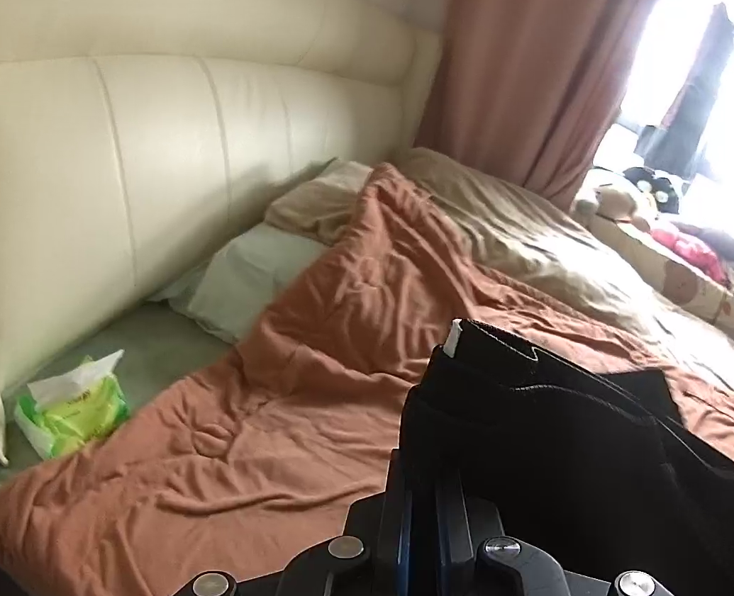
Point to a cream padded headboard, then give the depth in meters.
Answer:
(132, 139), 0.477 meters

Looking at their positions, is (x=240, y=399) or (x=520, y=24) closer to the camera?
(x=240, y=399)

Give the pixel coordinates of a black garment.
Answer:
[615,458]

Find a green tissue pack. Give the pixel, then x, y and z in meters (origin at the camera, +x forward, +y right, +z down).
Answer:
(76, 409), at (0.402, -0.336, 0.114)

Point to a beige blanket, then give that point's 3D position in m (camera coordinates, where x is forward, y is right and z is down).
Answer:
(530, 239), at (1.209, 0.475, -0.181)

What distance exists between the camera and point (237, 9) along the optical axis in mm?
574

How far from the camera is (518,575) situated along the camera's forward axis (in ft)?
0.196

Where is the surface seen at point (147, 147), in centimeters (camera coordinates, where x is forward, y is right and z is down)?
(50.3, -29.6, -20.6)

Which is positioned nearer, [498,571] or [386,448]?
[498,571]

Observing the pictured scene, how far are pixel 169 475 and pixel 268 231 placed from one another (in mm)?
427

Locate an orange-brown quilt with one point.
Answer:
[288,409]

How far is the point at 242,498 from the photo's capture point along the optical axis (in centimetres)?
40.5

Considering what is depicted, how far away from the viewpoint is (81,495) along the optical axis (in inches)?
13.02

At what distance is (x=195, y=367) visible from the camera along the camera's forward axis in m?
0.576

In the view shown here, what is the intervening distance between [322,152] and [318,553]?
98.7cm

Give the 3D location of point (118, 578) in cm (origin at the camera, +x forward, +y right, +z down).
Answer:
(28.0, -23.2, 23.7)

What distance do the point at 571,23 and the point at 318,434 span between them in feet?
5.088

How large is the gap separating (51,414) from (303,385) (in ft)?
1.091

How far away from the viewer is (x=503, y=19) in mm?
1275

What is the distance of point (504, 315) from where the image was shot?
92.1 centimetres

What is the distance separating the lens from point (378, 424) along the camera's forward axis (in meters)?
0.565
